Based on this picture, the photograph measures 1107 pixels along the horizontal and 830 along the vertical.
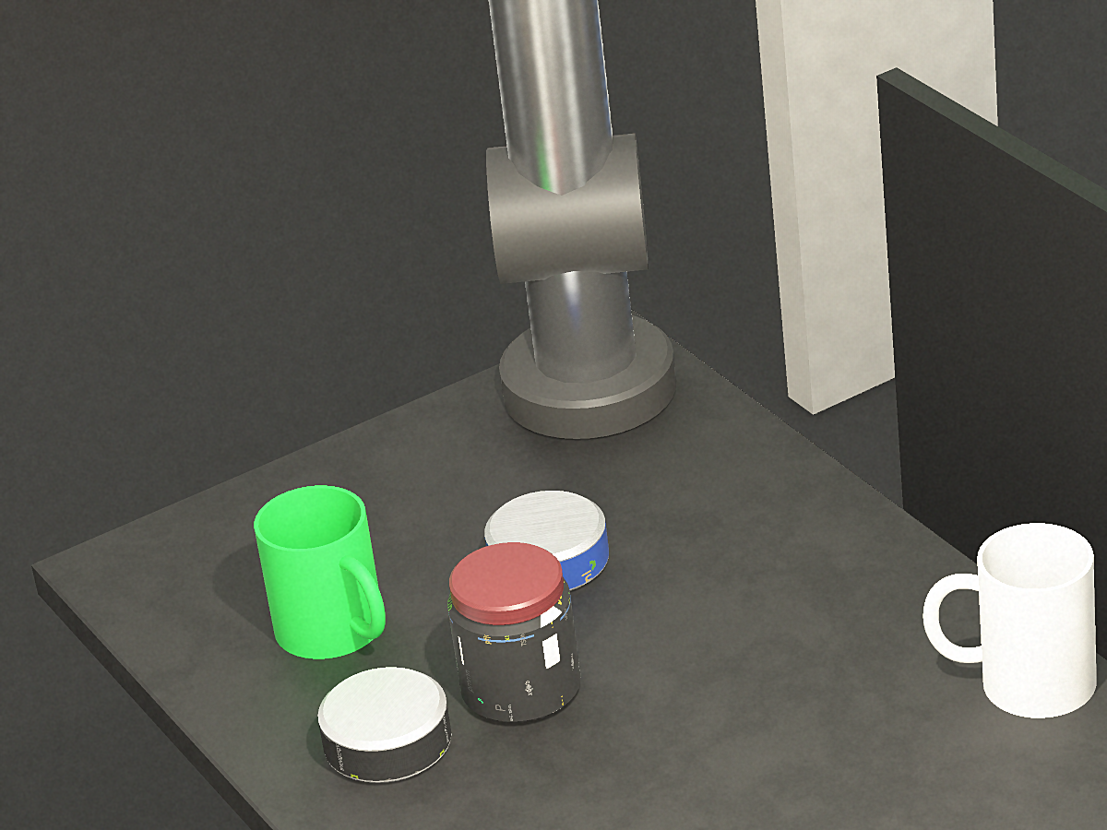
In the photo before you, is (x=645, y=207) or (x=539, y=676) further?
(x=645, y=207)

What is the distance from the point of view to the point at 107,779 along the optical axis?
362.5 centimetres

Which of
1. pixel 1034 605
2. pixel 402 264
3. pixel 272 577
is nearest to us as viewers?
pixel 1034 605

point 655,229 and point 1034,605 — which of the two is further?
point 655,229

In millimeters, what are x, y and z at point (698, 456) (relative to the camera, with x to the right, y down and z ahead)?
(106, 30, 2533)

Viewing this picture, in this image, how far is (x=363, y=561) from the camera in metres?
2.357

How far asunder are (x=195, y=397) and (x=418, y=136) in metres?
0.649

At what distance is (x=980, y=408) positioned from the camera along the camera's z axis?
9.249 ft

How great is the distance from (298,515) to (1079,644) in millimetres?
548

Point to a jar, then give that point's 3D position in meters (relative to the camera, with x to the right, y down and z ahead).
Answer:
(513, 633), at (-0.026, 0.141, 2.250)

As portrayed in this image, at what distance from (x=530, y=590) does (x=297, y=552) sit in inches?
6.90

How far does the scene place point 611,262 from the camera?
98.40 inches

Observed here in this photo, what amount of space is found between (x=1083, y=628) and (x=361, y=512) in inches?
19.49

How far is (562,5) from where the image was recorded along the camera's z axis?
240.7cm

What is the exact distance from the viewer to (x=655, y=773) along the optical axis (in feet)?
7.349

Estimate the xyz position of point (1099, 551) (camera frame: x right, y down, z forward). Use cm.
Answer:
(43.1, 10.8, 274.3)

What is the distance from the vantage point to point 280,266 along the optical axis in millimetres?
4455

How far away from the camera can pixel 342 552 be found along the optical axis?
2.338m
